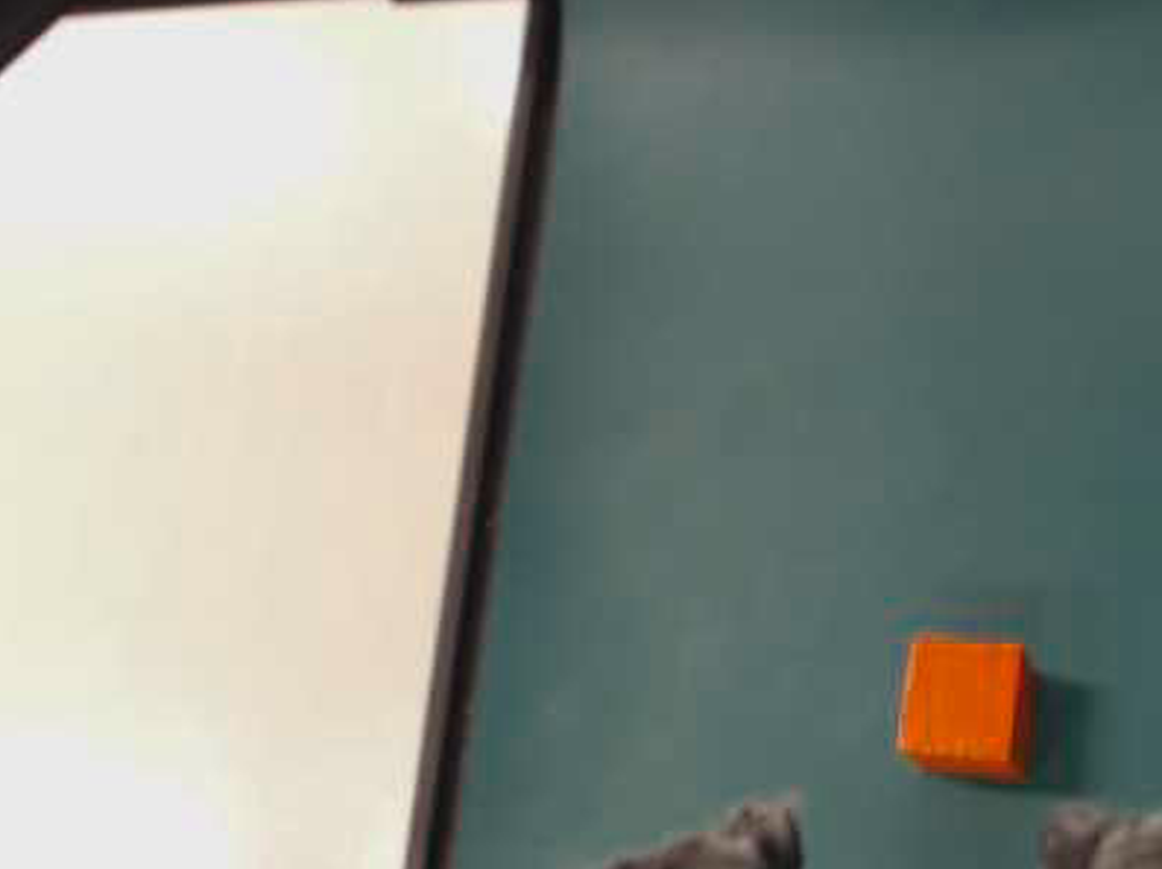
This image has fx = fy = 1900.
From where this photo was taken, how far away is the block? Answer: about 399 millimetres
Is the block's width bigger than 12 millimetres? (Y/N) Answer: Y
